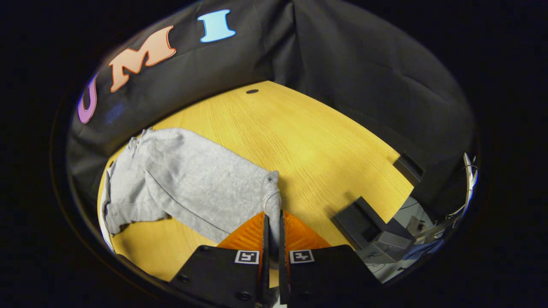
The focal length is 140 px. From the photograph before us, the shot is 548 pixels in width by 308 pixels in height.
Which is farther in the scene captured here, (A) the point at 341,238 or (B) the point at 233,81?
(B) the point at 233,81

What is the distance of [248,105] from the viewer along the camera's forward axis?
1.435ft

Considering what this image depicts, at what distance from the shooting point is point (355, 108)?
583 mm

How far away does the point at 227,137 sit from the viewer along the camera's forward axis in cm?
32.2

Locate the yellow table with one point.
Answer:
(308,141)

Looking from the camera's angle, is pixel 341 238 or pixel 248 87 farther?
pixel 248 87

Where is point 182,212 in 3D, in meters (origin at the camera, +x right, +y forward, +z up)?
(-0.158, 0.180, -0.108)

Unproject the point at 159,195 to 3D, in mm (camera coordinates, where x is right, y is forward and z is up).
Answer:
(-226, 190, -84)

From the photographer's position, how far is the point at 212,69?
0.459 metres

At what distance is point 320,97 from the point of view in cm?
72.6

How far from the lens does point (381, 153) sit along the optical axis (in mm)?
230

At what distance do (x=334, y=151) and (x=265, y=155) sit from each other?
0.447 ft

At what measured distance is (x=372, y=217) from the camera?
0.433ft

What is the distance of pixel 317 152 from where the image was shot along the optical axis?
10.05 inches

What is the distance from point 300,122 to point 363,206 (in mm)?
260

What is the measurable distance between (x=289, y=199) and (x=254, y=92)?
515 millimetres

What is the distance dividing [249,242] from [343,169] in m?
0.203

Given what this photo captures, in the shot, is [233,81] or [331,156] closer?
[331,156]
